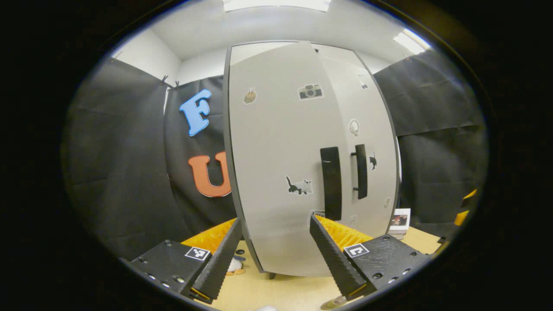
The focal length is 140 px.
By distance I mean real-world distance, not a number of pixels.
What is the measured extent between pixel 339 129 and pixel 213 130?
762 millimetres

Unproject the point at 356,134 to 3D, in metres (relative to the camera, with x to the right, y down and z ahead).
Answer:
(0.182, -0.059, 0.271)

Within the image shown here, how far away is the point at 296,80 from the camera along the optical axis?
10.84 inches

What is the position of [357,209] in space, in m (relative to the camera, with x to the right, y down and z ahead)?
(0.201, 0.146, 0.274)

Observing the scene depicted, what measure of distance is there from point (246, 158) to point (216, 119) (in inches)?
26.00

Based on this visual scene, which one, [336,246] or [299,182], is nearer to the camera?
[336,246]

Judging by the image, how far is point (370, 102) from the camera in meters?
0.287

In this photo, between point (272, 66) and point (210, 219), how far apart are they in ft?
3.263

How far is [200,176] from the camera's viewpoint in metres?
0.779

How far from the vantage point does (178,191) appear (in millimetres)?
732

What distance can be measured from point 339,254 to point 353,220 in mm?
279

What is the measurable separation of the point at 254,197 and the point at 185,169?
713 mm

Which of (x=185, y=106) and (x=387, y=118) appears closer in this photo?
(x=387, y=118)

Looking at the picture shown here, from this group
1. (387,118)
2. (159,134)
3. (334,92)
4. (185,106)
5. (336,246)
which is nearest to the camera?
(336,246)

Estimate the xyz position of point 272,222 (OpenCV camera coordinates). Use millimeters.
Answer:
(-6, 165, 277)

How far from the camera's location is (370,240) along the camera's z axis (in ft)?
0.210

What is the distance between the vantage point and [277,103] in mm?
282

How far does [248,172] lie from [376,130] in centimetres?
34.8

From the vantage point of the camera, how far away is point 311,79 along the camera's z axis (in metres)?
0.270

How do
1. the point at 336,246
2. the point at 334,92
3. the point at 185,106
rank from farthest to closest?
the point at 185,106 > the point at 334,92 > the point at 336,246

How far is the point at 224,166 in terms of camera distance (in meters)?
0.807

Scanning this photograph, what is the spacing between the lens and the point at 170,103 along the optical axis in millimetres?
711

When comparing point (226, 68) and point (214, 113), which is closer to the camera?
point (226, 68)
